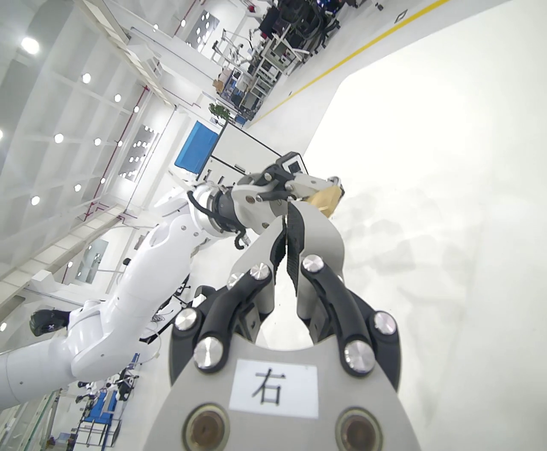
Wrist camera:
**Give the depth of the surface at (313, 12) relative to the camera.**
352.7 cm

**Say whether the surface at (489, 50) sits closer to the lens than the surface at (296, 38) does.**
yes

**Estimate depth: the surface at (476, 17).**
24.2 cm

**Camera-to-surface at (372, 187) range?**
29.6 cm

**For this image, is the surface at (289, 321) less than 70 cm away from the camera?**
yes

